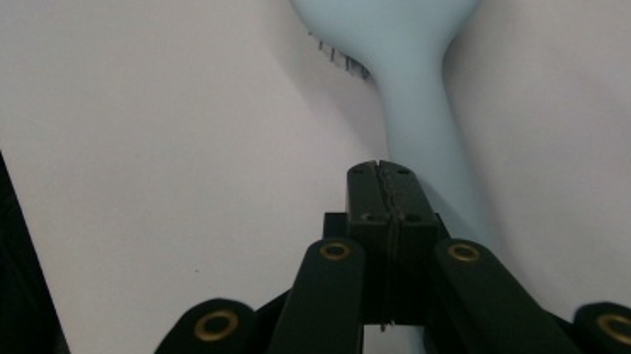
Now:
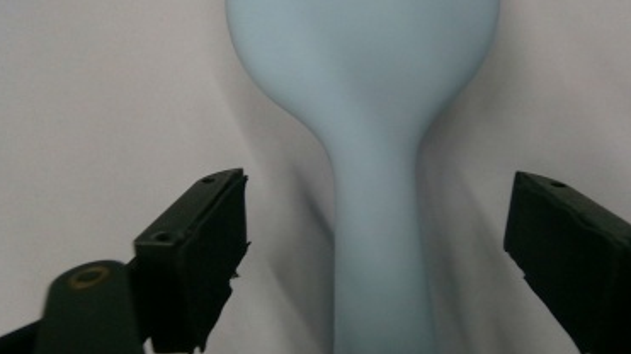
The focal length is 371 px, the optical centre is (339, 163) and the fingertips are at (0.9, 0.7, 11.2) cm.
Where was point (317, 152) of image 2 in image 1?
[360, 96]
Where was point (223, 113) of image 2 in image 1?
[281, 77]
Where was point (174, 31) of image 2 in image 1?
[236, 22]
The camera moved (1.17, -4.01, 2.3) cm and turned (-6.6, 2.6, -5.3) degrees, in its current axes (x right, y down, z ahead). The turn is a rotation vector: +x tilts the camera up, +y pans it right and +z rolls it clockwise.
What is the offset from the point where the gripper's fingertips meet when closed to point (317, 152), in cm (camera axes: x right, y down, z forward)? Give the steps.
Match in image 1: (360, 96)
Lens distortion: small
With the camera's turn undone = (360, 96) rotated by (6.6, -2.6, 5.3) degrees = (352, 52)
Disparity in y = 52 − 152 = -100 px
Pixels from centre = 52 − 163 = -111 px
Depth = (focal length × move down − pixels from centre × move ahead) ÷ disparity = (371 × (-4.01) − (-111) × 2.3) ÷ (-100) = (-1487.71 − (-255.3)) ÷ (-100) = -1232.41 ÷ (-100) = 12.3 cm
Right of the camera = (x − centre x) × depth ÷ focal length = (317 − 339) × 12.3 ÷ 371 = -0.7 cm
Down from the camera = (y − centre y) × depth ÷ focal length = (152 − 163) × 12.3 ÷ 371 = -0.4 cm
From the fingertips = (right, down, depth) − fingertips = (-0.7, -0.4, 12.3) − (0.9, 0.7, 11.2) = (-1.6, -1.1, 1.1) cm
Is that point where the fingertips would close? maybe
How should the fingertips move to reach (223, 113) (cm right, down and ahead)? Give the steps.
Match in image 1: (281, 77)
Lens distortion: small
With the camera's turn undone = (281, 77) rotated by (6.6, -2.6, 5.3) degrees = (272, 24)
Disparity in y = 24 − 113 = -89 px
Pixels from centre = 24 − 163 = -139 px
Depth = (focal length × move down − pixels from centre × move ahead) ÷ disparity = (371 × (-4.01) − (-139) × 2.3) ÷ (-89) = (-1487.71 − (-319.7)) ÷ (-89) = -1168.01 ÷ (-89) = 13.1 cm
Right of the camera = (x − centre x) × depth ÷ focal length = (223 − 339) × 13.1 ÷ 371 = -4.1 cm
Down from the camera = (y − centre y) × depth ÷ focal length = (113 − 163) × 13.1 ÷ 371 = -1.8 cm
From the fingertips = (right, down, depth) − fingertips = (-4.1, -1.8, 13.1) − (0.9, 0.7, 11.2) = (-5.0, -2.5, 1.9) cm
Is that point where the fingertips would close? no
